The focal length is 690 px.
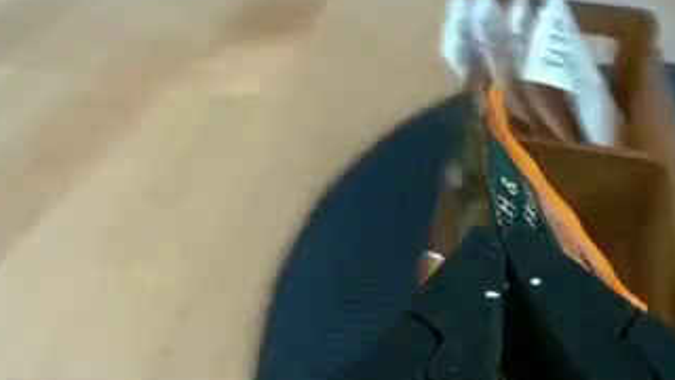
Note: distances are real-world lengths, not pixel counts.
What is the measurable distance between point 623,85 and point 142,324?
0.209 m

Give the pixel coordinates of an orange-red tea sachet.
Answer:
(522, 210)

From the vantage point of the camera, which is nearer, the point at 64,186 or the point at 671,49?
the point at 64,186

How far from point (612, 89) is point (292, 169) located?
0.142 metres

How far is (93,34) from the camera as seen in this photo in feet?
1.292

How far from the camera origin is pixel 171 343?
8.89 inches

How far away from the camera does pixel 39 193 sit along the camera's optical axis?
0.286 m

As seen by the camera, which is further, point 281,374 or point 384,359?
point 281,374

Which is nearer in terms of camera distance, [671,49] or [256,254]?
[256,254]

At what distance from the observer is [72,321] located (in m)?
0.233

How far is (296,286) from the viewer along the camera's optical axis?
242mm

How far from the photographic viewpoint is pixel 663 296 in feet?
0.671

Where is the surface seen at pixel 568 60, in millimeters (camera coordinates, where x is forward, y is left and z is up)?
(229, -81, 45)

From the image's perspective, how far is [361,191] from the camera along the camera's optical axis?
0.930 ft

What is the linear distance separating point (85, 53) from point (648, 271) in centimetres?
30.3

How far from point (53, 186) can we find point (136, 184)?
32 millimetres

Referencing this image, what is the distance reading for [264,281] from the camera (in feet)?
0.810

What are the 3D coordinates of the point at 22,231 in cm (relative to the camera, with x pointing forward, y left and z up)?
(26.7, 11.5, -1.4)
